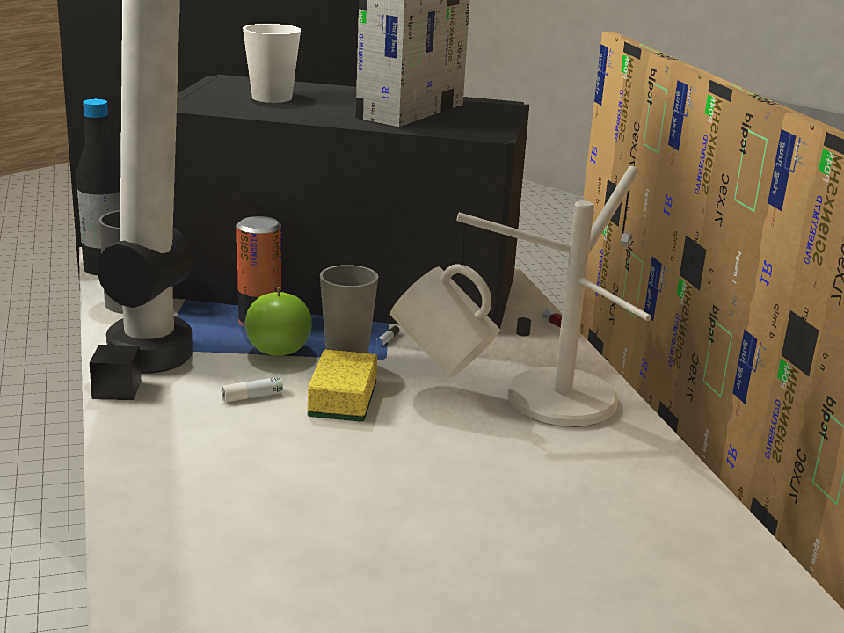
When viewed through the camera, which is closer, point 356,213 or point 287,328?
point 287,328

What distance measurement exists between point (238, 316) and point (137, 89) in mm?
342

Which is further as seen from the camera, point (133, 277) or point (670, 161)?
point (670, 161)

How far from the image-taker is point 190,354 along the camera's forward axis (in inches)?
51.56

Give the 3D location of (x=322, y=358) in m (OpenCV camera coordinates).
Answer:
(-0.111, 0.046, 1.256)

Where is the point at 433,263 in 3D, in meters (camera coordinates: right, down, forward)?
(0.015, -0.066, 1.393)

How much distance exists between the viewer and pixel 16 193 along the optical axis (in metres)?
4.52

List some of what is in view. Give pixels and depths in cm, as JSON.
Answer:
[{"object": "plug", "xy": [553, 317], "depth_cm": 145.6}, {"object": "cap", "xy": [523, 326], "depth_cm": 141.6}]

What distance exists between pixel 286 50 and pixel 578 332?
52.3cm

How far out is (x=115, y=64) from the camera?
1.86 m

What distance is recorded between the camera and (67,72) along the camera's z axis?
1849 millimetres

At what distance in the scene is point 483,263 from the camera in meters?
1.38

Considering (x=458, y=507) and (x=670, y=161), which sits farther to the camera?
(x=670, y=161)

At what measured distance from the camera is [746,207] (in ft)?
4.50

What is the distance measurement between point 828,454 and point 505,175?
1.582ft

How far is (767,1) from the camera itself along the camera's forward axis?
412.0 cm

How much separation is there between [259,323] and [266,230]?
119mm

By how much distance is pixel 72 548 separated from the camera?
7.939ft
